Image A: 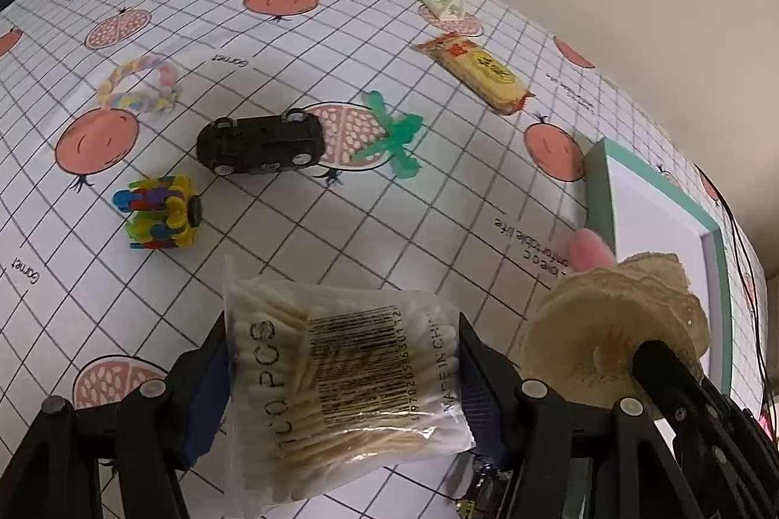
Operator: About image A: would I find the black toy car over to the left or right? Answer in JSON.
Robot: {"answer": "left"}
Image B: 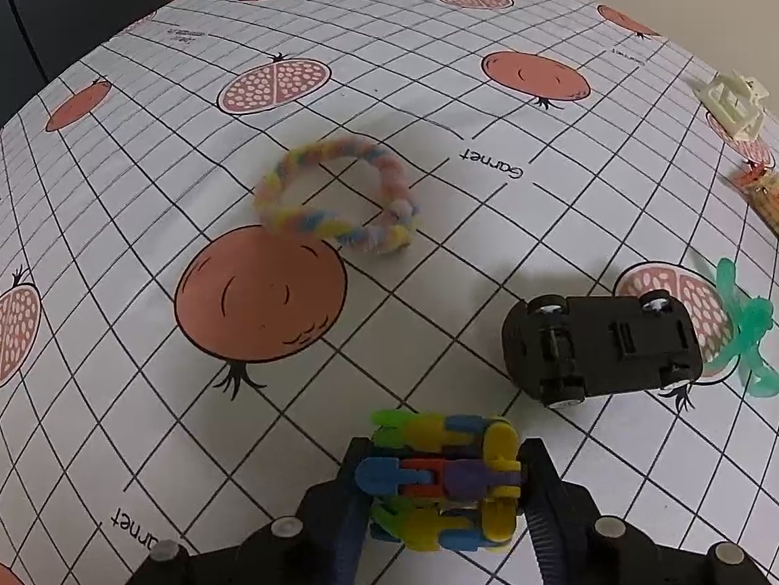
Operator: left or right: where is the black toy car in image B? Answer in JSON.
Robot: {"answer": "right"}
